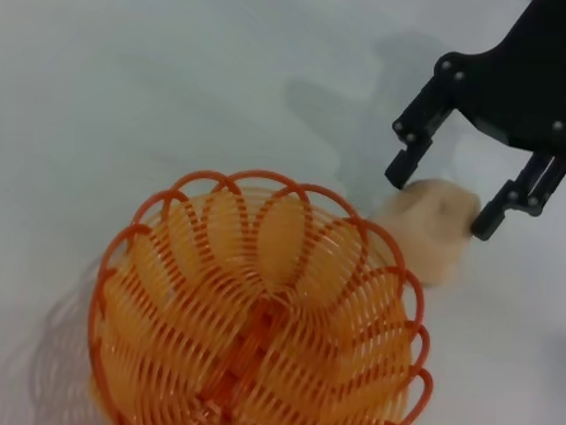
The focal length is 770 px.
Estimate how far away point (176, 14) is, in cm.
57.5
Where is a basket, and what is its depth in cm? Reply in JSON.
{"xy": [171, 330], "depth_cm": 33.6}
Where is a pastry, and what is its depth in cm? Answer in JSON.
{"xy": [433, 237], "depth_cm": 41.2}
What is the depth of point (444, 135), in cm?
56.7
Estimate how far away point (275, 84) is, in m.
0.545
